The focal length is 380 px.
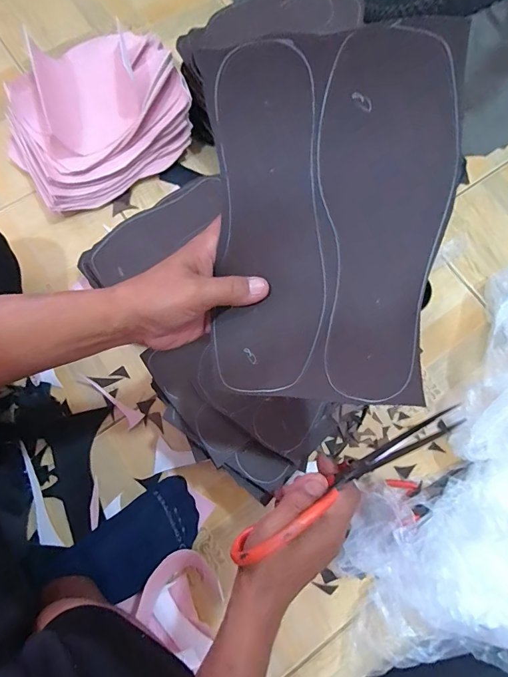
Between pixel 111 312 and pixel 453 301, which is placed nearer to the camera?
pixel 111 312

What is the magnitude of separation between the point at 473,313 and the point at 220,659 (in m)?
0.582

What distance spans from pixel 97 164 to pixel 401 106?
1.624 ft

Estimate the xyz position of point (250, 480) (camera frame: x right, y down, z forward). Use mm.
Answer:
(-4, 160, 425)

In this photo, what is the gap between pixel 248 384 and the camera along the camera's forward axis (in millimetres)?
315

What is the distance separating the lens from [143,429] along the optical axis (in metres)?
0.544

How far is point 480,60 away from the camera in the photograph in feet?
2.637

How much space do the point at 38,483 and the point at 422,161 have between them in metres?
0.573

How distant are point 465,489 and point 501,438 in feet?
0.269

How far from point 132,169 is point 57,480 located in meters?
0.485

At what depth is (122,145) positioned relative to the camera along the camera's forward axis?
60.1cm

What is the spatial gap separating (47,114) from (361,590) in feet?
2.684

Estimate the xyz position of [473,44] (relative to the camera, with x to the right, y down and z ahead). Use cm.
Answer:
(43.0, -57.6, 79.0)

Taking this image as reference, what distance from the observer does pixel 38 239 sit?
604 millimetres

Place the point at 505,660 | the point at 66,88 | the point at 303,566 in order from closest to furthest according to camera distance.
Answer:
the point at 303,566 → the point at 505,660 → the point at 66,88

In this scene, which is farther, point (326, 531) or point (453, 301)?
point (453, 301)

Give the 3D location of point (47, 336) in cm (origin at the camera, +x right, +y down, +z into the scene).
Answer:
(-16.1, -0.1, 29.4)

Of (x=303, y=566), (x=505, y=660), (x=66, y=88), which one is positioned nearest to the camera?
(x=303, y=566)

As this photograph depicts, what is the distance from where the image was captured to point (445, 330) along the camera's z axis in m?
0.615

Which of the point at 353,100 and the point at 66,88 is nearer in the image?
the point at 353,100

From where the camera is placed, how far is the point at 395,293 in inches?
11.51

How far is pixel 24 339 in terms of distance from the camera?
0.953 ft

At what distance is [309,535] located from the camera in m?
0.292
